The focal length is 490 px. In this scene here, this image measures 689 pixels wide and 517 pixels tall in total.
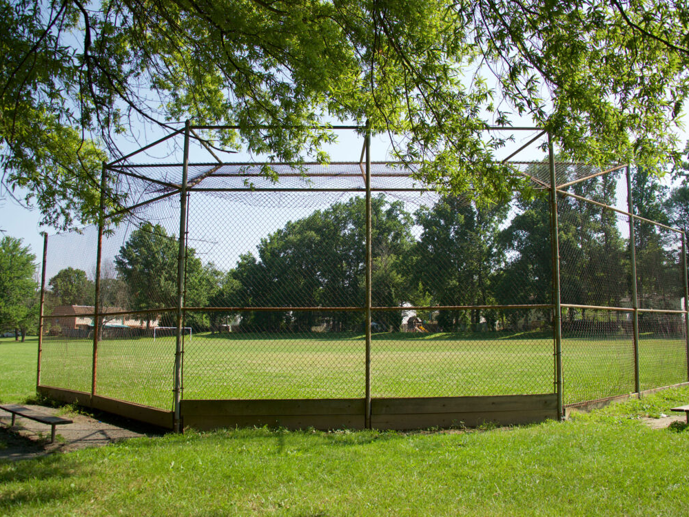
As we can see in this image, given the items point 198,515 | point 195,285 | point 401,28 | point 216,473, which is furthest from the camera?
point 195,285

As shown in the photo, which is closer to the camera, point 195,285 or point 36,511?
point 36,511

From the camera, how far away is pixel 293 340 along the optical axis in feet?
27.8

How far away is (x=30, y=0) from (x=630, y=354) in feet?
39.1

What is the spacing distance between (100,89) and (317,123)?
3043mm

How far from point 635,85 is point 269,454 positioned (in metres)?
5.63

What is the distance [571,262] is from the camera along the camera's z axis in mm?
9099

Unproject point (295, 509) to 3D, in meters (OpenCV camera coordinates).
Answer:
(-0.39, 2.00, 3.93)

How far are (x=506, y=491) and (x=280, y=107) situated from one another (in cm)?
598

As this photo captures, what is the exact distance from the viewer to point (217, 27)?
6536 millimetres

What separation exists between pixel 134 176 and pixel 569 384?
31.0ft

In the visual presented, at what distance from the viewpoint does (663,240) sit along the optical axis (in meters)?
13.2

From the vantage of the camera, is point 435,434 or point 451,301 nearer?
point 435,434

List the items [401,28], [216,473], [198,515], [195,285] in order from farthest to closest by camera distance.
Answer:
1. [195,285]
2. [401,28]
3. [216,473]
4. [198,515]

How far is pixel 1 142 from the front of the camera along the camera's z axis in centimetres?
787

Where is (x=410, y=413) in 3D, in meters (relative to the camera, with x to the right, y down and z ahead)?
(0.92, 2.14, 6.75)

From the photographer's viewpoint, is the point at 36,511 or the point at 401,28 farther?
the point at 401,28

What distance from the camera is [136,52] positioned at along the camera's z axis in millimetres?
7726

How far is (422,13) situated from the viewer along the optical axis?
576 cm

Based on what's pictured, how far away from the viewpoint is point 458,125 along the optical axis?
18.3 feet

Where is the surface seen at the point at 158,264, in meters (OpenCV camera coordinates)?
(-3.21, 0.10, 8.60)

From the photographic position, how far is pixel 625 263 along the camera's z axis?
36.9 feet

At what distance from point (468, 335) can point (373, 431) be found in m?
2.65
